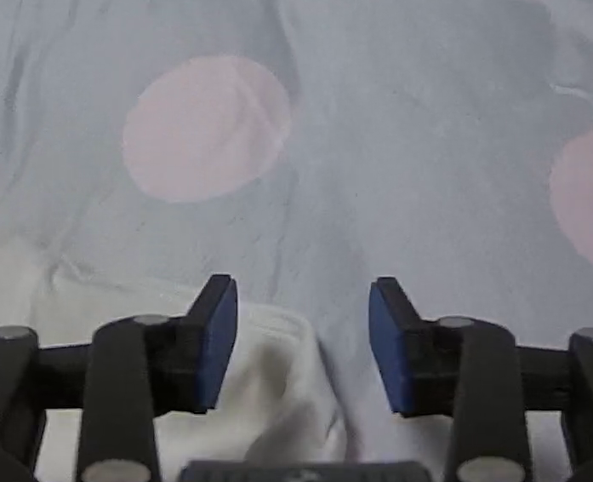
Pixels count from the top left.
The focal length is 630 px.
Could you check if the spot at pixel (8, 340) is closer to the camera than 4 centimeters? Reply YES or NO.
NO

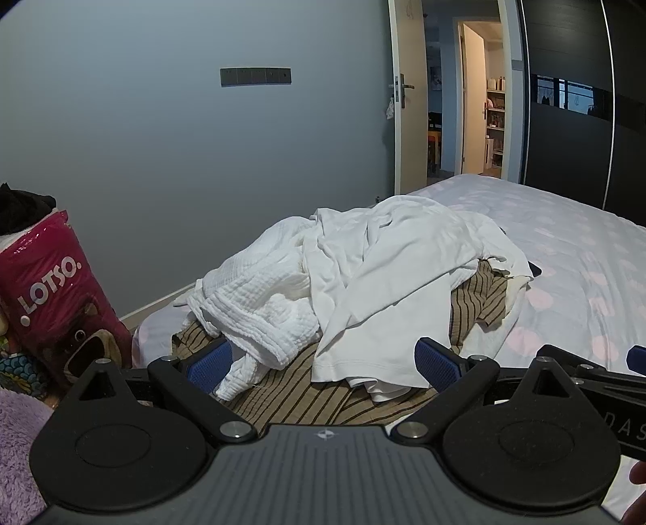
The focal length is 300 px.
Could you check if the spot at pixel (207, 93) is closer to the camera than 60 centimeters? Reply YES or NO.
NO

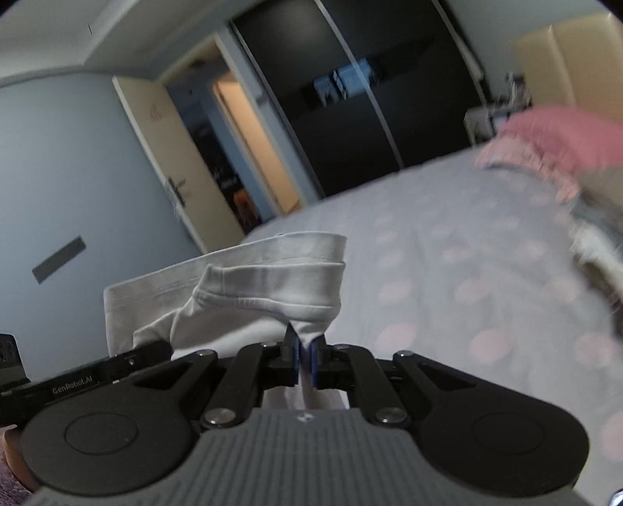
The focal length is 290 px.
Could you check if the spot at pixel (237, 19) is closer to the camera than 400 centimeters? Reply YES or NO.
YES

